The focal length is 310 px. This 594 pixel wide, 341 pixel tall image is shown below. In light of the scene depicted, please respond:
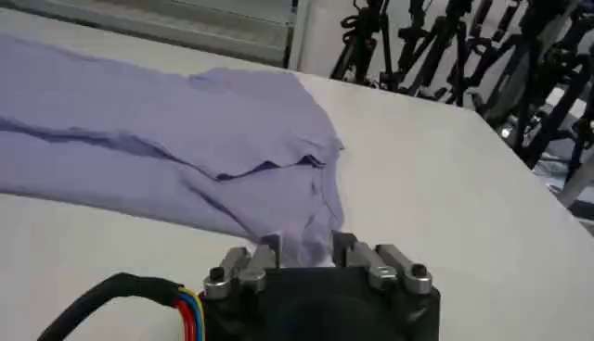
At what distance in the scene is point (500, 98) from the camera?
110.3 centimetres

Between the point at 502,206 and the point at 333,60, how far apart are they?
1.122 m

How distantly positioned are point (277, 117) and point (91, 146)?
0.758ft

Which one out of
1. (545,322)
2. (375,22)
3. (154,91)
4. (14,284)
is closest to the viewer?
(14,284)

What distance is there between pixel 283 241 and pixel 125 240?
123mm

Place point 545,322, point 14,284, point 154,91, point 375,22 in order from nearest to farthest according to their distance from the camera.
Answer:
1. point 14,284
2. point 545,322
3. point 154,91
4. point 375,22

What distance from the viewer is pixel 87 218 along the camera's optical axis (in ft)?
0.807

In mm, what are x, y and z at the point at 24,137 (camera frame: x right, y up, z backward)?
(-279, 39, -308)

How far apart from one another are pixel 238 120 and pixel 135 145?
0.441ft

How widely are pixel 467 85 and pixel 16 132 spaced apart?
1403 mm

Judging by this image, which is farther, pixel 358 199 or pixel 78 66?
pixel 78 66

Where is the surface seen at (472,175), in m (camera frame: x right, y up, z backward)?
(0.234, 0.001, -0.415)

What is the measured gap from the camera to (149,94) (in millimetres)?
431

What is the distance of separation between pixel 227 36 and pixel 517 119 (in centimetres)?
106.6

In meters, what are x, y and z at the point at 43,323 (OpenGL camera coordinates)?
(-0.151, -0.086, -0.178)

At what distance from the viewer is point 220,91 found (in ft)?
1.578

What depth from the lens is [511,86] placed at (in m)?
1.093

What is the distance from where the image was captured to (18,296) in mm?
188

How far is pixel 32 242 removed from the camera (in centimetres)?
22.0

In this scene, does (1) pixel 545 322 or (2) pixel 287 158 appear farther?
(2) pixel 287 158

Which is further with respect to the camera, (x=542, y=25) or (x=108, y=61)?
(x=542, y=25)

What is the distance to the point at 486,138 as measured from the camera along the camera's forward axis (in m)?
0.531

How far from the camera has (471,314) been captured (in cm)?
23.4
